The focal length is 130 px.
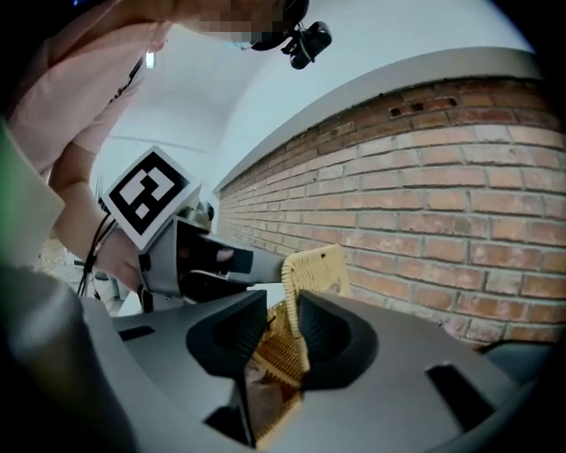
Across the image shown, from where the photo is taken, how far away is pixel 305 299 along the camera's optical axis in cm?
9.0

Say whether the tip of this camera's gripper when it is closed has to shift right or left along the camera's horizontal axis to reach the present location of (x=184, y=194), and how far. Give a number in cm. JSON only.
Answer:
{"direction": "left", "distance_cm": 7.6}

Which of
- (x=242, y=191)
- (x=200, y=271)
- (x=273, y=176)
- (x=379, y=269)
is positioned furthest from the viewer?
(x=242, y=191)

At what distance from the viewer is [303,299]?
9.2 cm

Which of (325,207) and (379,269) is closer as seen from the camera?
(379,269)

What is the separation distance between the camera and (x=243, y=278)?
107 millimetres

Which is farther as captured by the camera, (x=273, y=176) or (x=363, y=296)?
(x=273, y=176)

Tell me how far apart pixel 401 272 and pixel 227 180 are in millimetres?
1572

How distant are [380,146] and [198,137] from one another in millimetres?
2526

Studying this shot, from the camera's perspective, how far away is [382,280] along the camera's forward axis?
0.982ft

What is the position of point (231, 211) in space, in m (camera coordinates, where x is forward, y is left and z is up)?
(1.383, 0.563, 0.153)

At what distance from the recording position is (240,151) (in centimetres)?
89.2

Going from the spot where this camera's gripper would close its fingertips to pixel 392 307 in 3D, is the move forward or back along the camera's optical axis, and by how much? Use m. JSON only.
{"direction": "forward", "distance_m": 0.157}

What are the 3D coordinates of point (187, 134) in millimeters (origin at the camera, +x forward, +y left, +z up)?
(1640, 1551, 1484)

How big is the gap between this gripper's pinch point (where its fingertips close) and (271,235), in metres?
0.63

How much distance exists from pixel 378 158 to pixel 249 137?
2.512 feet

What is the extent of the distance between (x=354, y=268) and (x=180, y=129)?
278.4 cm

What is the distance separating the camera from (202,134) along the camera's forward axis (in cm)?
178.1

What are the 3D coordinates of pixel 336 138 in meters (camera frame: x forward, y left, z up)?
(0.438, -0.204, 0.332)

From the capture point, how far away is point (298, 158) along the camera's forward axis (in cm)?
60.3

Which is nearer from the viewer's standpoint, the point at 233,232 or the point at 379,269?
the point at 379,269

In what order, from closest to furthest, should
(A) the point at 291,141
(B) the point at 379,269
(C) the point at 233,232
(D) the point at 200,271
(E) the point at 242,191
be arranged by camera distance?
(D) the point at 200,271, (B) the point at 379,269, (A) the point at 291,141, (E) the point at 242,191, (C) the point at 233,232

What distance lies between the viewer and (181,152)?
1638mm

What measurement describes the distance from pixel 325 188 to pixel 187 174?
45.6 centimetres

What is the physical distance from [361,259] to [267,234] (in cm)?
52.9

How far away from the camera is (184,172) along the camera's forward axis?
101 millimetres

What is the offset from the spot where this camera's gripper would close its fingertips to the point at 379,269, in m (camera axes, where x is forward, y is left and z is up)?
(0.203, -0.272, -0.069)
